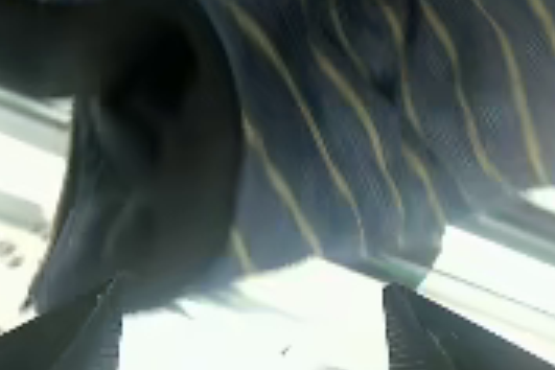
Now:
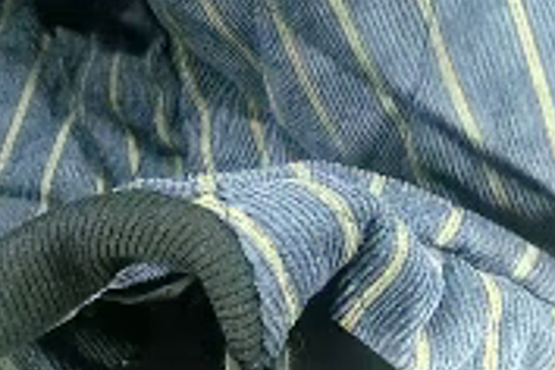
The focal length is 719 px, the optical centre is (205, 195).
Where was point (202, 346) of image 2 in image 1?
on the gripper
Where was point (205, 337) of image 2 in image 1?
on the gripper
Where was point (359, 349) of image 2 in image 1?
on the gripper
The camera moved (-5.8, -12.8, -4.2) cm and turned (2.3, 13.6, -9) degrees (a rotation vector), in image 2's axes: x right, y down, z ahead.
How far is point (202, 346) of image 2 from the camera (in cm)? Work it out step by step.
Match in image 1: it moves with the camera, so can't triangulate
Depth by eye ≈ 12.3 cm
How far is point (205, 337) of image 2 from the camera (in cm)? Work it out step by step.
Match in image 1: it moves with the camera, so can't triangulate
Depth by eye ≈ 12.7 cm
